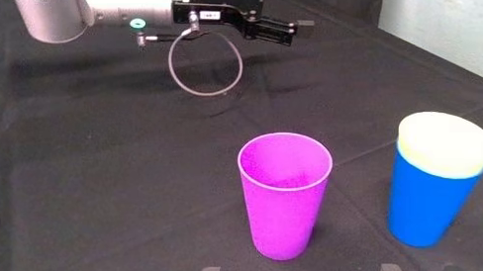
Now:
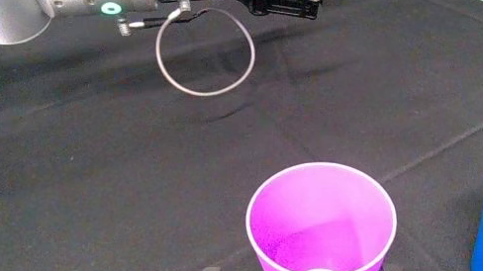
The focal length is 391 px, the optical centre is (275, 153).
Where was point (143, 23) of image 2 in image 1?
[156, 37]
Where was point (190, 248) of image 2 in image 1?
[187, 201]
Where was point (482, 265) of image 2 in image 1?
[392, 214]
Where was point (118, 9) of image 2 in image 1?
[142, 24]
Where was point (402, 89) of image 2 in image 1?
[353, 106]
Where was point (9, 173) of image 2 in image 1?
[37, 144]
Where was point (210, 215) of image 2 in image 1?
[202, 180]
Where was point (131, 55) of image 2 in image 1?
[137, 65]
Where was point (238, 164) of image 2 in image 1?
[224, 149]
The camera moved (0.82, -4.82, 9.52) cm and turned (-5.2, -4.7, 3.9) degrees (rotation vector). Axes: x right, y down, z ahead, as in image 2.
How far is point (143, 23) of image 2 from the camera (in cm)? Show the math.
In image 1: (156, 37)
Lens distortion: small
With the camera's turn undone = (156, 37) rotated by (5.2, 4.7, -3.9) degrees = (178, 8)
Disparity in x = 178 - 143 = 35 px
Pixels from centre = 178 - 275 = -97 px
Depth = (focal length * move right - pixels from centre * move ahead) / disparity = (391 * 0.82 - (-97) * 9.52) / 35 = (320.62 - (-923.44)) / 35 = 1244.06 / 35 = 35.5 cm
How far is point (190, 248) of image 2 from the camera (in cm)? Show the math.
In image 1: (187, 201)
Lens distortion: small
With the camera's turn undone = (187, 201) rotated by (5.2, 4.7, -3.9) degrees = (223, 170)
Disparity in y = 170 - 248 = -78 px
Pixels from centre = 170 - 153 = 17 px
Depth = (focal length * move down - pixels from centre * move ahead) / disparity = (391 * (-4.82) - 17 * 9.52) / (-78) = (-1884.62 - 161.84) / (-78) = -2046.46 / (-78) = 26.2 cm
